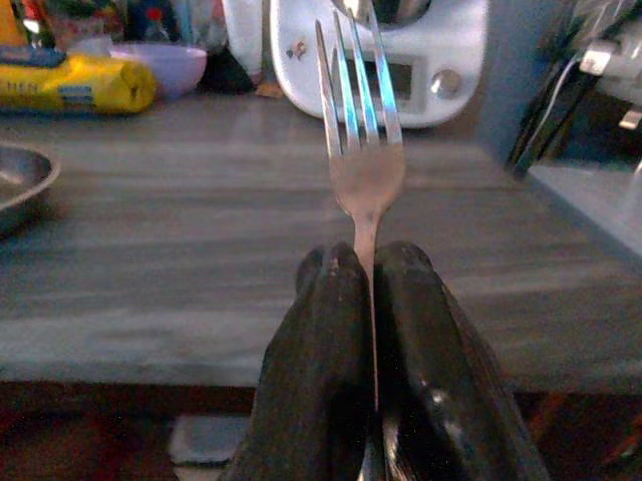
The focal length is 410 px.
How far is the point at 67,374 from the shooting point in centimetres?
18.3

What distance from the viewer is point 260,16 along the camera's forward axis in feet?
2.179

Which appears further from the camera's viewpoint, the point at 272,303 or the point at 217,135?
the point at 217,135

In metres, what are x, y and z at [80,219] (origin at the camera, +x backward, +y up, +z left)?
(-0.287, 0.012, 0.172)

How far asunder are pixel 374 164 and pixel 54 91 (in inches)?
18.51

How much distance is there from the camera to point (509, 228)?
1.061ft

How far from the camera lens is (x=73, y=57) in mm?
495

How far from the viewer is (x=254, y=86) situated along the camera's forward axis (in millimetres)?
678

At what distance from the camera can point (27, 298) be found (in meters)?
0.218

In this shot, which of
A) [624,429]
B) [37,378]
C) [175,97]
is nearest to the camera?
[37,378]

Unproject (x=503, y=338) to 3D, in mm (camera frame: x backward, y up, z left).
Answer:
(-217, -55, -97)

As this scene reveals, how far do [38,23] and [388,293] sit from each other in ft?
2.422

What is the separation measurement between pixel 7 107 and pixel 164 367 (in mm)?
444

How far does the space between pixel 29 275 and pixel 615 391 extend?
1.043 ft

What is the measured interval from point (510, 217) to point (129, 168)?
340 mm

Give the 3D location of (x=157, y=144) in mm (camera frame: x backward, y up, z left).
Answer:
(-427, 97, 174)

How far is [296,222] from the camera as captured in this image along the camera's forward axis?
30.5 cm

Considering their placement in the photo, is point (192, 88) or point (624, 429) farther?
point (192, 88)

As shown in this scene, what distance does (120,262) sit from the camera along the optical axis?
250mm

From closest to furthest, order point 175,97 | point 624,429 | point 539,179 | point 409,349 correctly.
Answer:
point 409,349 → point 624,429 → point 539,179 → point 175,97

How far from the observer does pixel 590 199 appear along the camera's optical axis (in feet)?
1.359

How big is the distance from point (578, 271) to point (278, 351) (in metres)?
0.280
